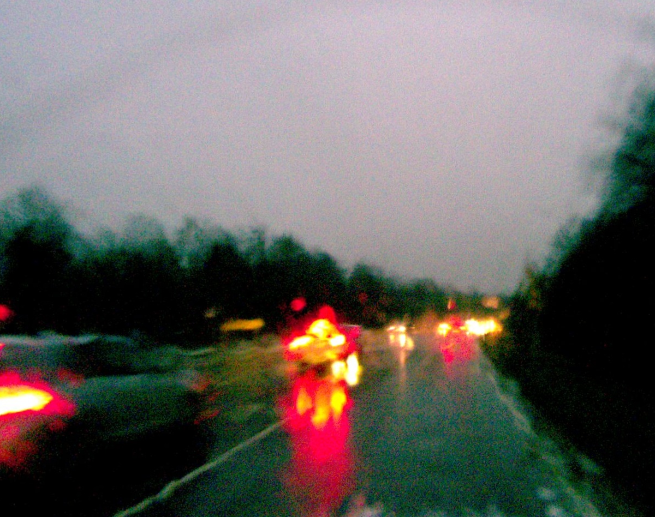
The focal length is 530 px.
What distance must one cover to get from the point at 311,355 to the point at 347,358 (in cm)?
120

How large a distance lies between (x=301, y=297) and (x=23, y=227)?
25.5m

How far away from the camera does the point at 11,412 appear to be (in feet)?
16.0

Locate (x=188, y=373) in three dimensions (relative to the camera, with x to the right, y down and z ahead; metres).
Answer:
(-1.88, 1.61, 7.79)

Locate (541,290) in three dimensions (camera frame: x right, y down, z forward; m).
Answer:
(7.34, 1.04, 17.19)

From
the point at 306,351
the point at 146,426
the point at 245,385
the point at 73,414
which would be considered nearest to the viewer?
the point at 73,414

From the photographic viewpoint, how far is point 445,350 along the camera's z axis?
40.1m

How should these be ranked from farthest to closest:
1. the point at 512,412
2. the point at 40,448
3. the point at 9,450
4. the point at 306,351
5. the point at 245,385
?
the point at 245,385 → the point at 306,351 → the point at 512,412 → the point at 40,448 → the point at 9,450

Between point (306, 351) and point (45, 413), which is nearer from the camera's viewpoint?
point (45, 413)

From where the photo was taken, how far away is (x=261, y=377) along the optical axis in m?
33.8

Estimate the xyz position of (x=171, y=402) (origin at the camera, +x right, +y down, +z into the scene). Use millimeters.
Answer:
(-1960, 1855, 7207)

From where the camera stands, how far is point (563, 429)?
6988 millimetres

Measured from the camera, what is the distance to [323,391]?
58.2 ft

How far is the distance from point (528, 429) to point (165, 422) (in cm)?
476

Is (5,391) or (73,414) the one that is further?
(73,414)

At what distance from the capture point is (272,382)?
112 ft

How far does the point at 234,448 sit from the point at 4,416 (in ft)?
8.41

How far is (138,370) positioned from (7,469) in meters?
1.93

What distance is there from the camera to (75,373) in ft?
18.3

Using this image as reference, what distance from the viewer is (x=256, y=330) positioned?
3411 centimetres

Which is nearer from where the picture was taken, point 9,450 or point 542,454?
point 9,450

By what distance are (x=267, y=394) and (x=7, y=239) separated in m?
30.7

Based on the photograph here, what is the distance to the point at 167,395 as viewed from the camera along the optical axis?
7142 millimetres
